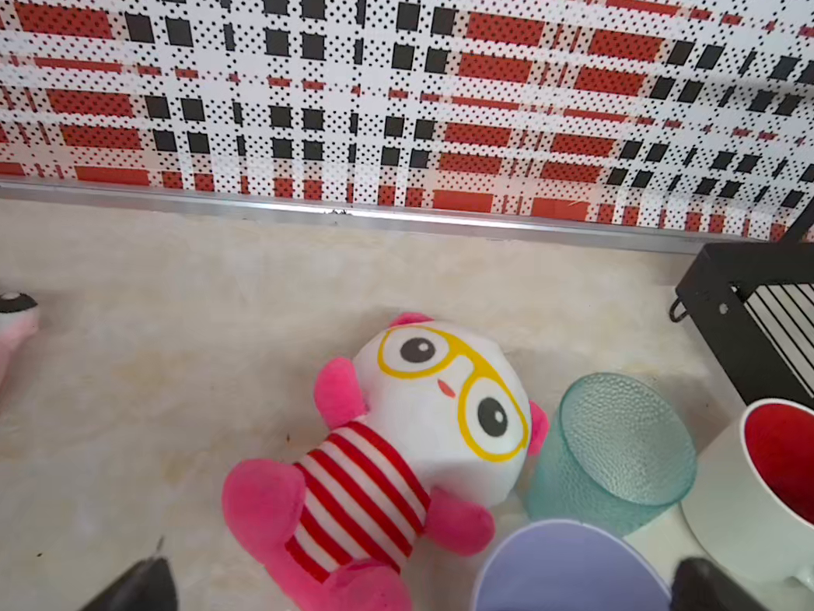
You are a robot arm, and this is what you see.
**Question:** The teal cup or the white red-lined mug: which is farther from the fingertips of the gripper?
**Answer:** The white red-lined mug

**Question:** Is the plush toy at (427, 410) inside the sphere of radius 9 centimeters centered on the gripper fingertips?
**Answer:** No

